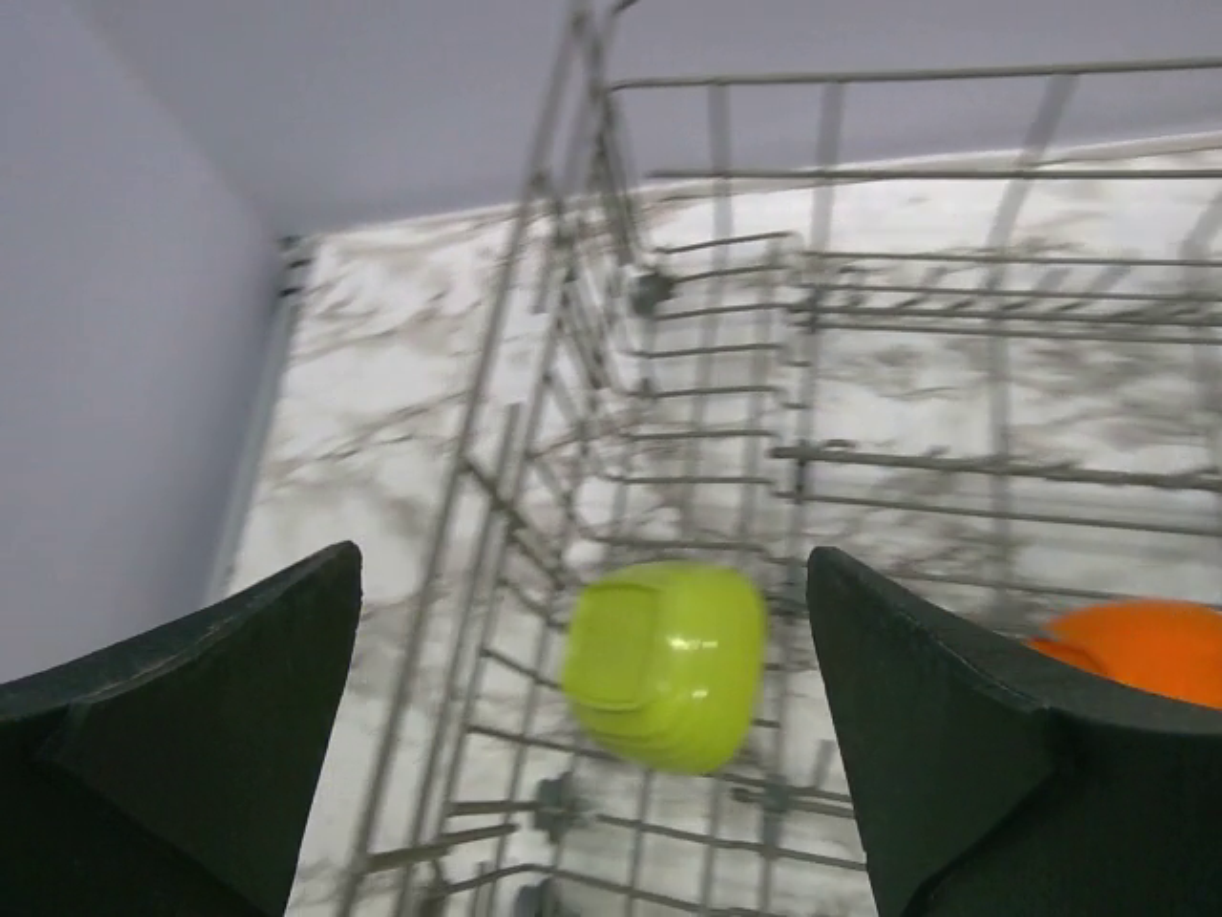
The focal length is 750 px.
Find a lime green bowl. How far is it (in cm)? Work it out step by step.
Position in the image: (663, 654)
Edges: (646, 763), (679, 563)
Span in the image = sqrt((679 - 646)**2 + (763 - 563)**2) = 203 px
True span ~ 9.1 cm
Depth = focal length * true span / span in the image = 750 * 9.1 / 203 = 33.6 cm
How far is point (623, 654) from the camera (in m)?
0.339
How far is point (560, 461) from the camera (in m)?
0.508
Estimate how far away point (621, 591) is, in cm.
35.4
